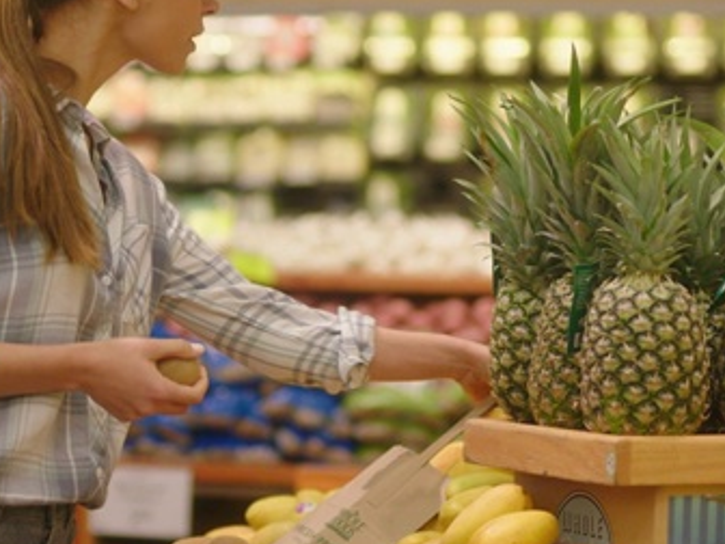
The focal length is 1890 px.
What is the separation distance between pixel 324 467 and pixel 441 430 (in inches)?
17.7

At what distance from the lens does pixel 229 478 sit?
21.5 feet

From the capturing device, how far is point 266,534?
11.5 ft

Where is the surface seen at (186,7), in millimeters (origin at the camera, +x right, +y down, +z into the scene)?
(-276, -415, 2959)

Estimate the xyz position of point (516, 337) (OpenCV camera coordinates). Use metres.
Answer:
(0.25, 0.11, 3.10)

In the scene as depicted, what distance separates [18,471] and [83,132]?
1.77ft

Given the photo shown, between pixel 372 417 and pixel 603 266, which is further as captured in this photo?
pixel 372 417

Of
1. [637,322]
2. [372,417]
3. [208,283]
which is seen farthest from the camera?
[372,417]

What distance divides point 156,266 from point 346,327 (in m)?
0.35

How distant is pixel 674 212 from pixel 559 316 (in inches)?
9.8

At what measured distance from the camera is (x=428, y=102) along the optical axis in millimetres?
8278

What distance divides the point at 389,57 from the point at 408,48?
3.7 inches

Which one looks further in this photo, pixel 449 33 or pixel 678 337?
pixel 449 33

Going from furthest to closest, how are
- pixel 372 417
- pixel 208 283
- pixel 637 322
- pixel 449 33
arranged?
pixel 449 33 → pixel 372 417 → pixel 208 283 → pixel 637 322

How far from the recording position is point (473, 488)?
11.2 feet

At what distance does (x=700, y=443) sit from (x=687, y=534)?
0.15m

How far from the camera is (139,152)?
8.51m

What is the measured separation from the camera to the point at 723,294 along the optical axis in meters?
2.98

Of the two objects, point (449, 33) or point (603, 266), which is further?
point (449, 33)

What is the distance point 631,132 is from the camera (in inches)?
122

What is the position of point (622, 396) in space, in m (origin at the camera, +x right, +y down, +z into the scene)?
(0.38, 0.18, 2.80)

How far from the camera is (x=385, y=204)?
27.0 ft

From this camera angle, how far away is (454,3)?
691 centimetres
